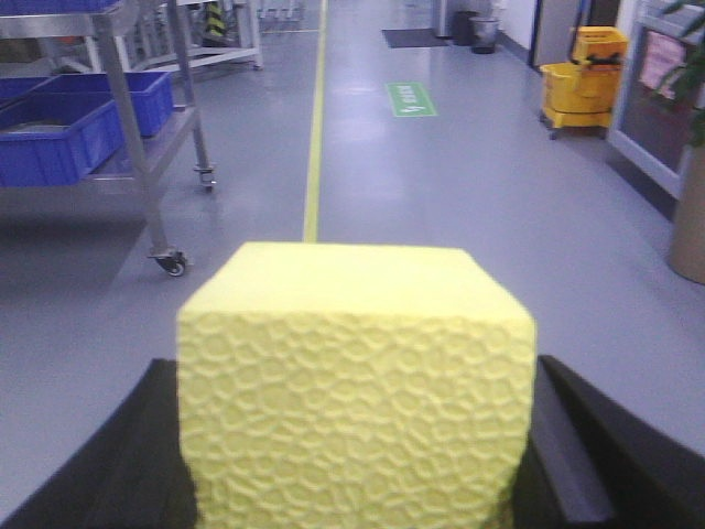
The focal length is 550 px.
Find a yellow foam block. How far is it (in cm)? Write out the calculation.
Pixel: (355, 387)
Opposite edges: (179, 385), (533, 385)
Span in the image = 533 - 179 = 354 px
True span ≈ 5.6 cm
Distance = focal length × true span / span in the image = 550 × 5.6 / 354 = 8.7 cm
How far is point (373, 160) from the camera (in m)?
2.761
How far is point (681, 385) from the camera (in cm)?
143.9
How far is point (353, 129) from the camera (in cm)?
312.4
